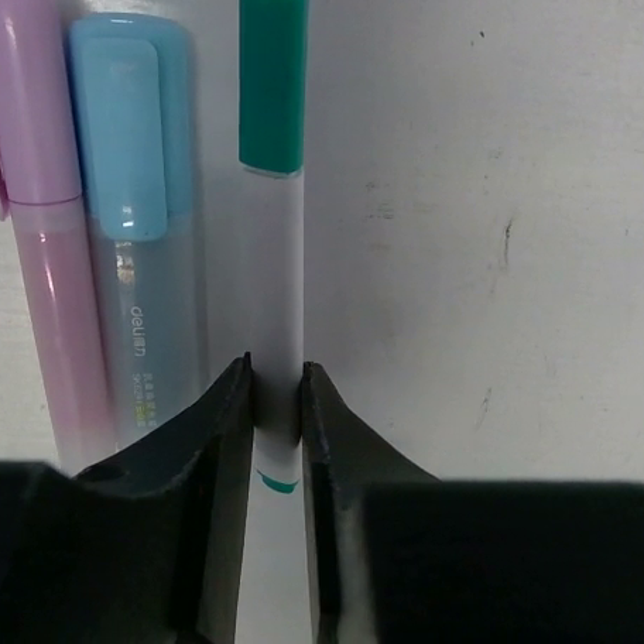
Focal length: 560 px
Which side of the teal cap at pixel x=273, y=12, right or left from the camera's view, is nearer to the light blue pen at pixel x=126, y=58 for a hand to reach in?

left

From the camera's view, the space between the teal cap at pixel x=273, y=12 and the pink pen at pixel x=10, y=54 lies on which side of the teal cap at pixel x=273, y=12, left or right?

left

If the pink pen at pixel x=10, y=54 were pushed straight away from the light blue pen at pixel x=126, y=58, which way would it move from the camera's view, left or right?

left

